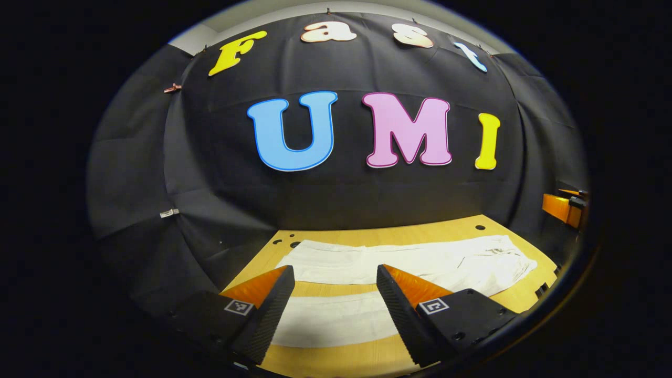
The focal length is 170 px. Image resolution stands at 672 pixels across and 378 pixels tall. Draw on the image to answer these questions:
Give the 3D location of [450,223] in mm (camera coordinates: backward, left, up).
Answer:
(-639, -531, -168)

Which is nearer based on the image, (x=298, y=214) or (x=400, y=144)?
(x=400, y=144)

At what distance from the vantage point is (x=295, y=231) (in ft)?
2.538

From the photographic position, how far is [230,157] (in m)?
0.600

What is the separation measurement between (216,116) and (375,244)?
3.001 ft

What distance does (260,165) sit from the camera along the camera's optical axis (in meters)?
0.610

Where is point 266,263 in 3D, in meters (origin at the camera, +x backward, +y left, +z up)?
(-0.529, 0.255, -0.297)

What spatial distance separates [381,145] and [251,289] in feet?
1.890

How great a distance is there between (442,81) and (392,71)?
0.751 feet

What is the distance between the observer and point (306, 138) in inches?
22.21

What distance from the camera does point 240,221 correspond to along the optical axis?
28.26 inches

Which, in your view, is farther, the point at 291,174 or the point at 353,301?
the point at 291,174

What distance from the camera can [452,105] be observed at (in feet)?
1.566

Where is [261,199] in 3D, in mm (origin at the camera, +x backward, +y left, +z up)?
(-677, 323, -38)

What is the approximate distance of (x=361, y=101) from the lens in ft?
1.674

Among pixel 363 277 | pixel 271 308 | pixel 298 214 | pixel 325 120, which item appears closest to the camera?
pixel 271 308

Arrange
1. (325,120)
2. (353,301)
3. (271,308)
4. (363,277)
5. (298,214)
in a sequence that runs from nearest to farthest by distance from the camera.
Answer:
(271,308) < (353,301) < (363,277) < (325,120) < (298,214)

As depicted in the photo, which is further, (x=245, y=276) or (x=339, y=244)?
(x=339, y=244)

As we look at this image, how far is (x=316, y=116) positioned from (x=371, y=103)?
7.99 inches

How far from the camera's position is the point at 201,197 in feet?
2.027

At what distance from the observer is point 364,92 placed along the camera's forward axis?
498 millimetres

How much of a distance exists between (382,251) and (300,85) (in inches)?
29.54

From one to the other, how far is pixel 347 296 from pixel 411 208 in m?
0.468
